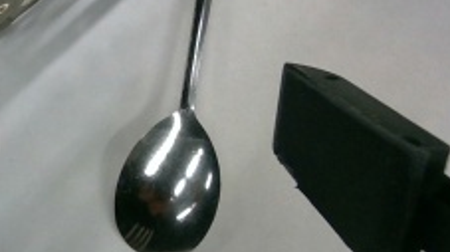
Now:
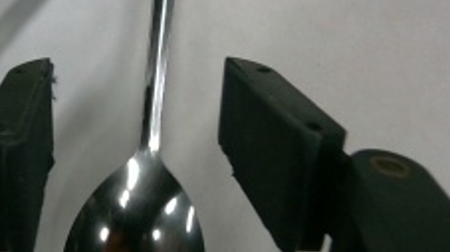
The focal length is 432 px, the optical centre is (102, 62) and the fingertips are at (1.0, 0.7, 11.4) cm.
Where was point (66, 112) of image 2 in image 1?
[124, 84]
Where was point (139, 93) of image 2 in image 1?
[180, 72]
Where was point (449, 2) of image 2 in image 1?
[401, 45]
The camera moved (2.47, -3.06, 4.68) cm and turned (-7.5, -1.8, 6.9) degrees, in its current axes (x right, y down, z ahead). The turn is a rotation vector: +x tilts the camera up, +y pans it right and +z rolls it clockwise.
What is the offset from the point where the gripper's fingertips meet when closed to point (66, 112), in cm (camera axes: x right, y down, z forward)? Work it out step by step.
Match in image 1: (124, 84)
Lens distortion: small
Without the rotation = (124, 84) rotated by (7.5, 1.8, -6.9) degrees = (137, 24)
Parallax in y = 24 - 112 = -88 px
Pixels from centre = 24 - 62 = -38 px
Depth = (focal length × move down - pixels from centre × move ahead) / parallax = (432 × (-3.06) - (-38) × 4.68) / (-88) = (-1321.92 - (-177.84)) / (-88) = -1144.08 / (-88) = 13.0 cm
Right of the camera = (x - centre x) × depth / focal length = (66 - 102) × 13.0 / 432 = -1.1 cm
Down from the camera = (y - centre y) × depth / focal length = (112 - 62) × 13.0 / 432 = 1.5 cm
From the fingertips = (right, down, depth) - fingertips = (-1.1, 1.5, 13.0) - (1.0, 0.7, 11.4) = (-2.1, 0.8, 1.6) cm
Between the fingers? maybe
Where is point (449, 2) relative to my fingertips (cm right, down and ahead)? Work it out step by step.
Match in image 1: (401, 45)
Lens distortion: small
Without the rotation = (401, 45) rotated by (7.5, 1.8, -6.9) degrees = (420, -52)
Parallax in y = -52 - 2 = -54 px
Pixels from centre = -52 - 62 = -114 px
Depth = (focal length × move down - pixels from centre × move ahead) / parallax = (432 × (-3.06) - (-114) × 4.68) / (-54) = (-1321.92 - (-533.52)) / (-54) = -788.4 / (-54) = 14.6 cm
Right of the camera ≈ 11.9 cm
Down from the camera ≈ -2.0 cm
From the fingertips = (right, down, depth) - fingertips = (11.9, -2.0, 14.6) - (1.0, 0.7, 11.4) = (10.9, -2.7, 3.2) cm
Between the fingers? no
